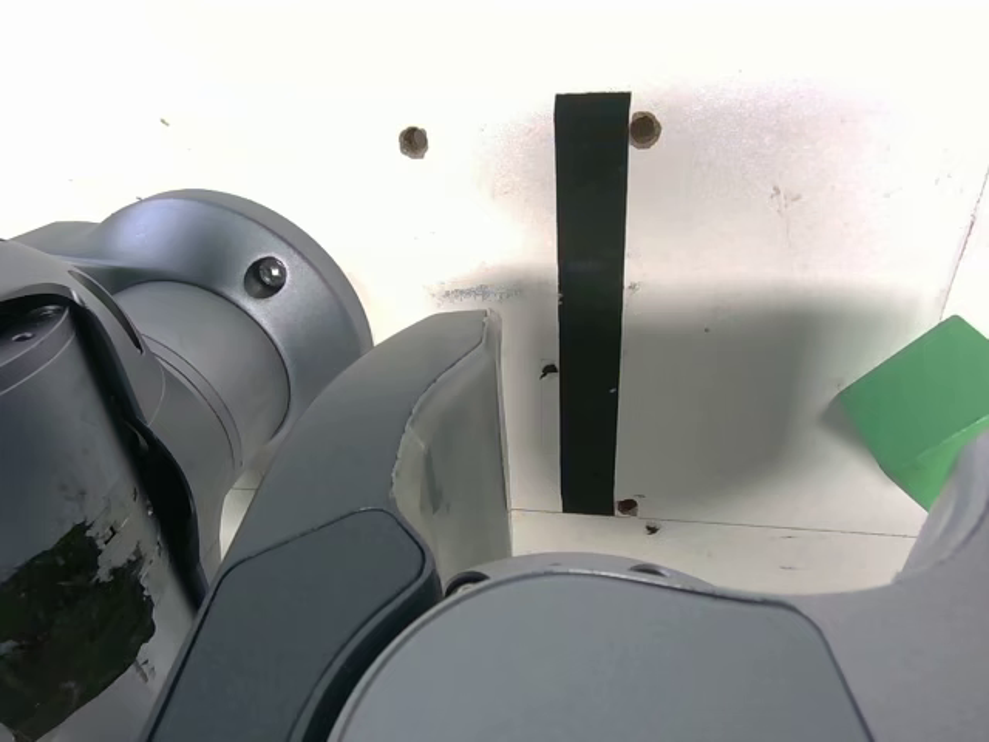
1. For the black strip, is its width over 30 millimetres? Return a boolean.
False
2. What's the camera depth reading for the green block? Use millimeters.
Estimated at 164 millimetres.
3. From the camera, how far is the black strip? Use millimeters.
It's 164 millimetres away.
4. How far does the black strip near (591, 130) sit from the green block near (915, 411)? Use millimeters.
Approximately 118 millimetres.
